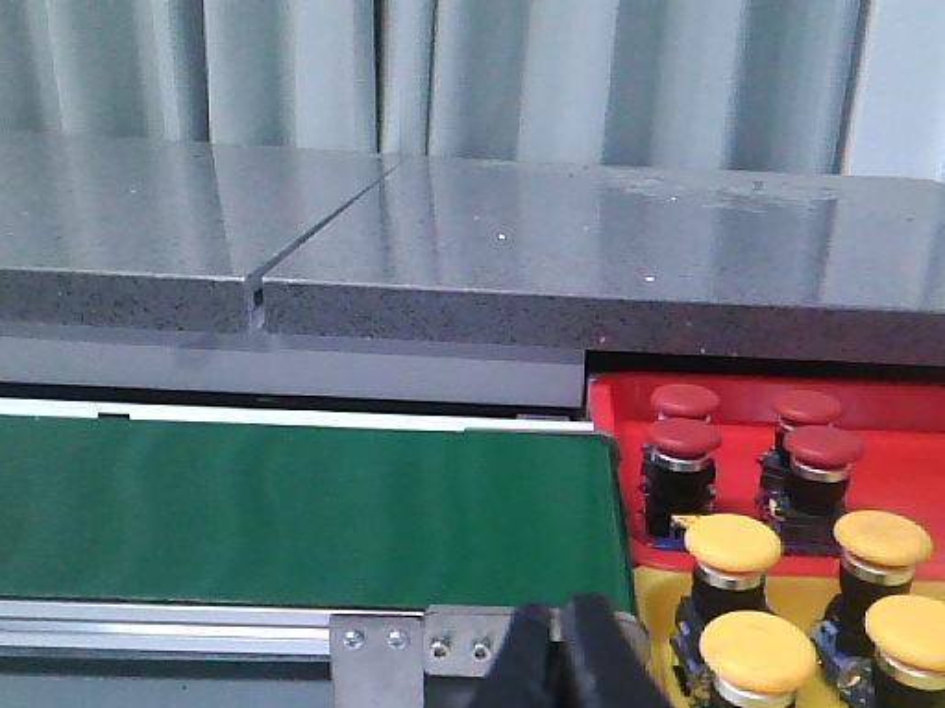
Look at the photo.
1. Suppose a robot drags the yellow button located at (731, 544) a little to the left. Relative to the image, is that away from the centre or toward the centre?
Toward the centre
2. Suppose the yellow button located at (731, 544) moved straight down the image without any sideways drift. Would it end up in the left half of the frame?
No
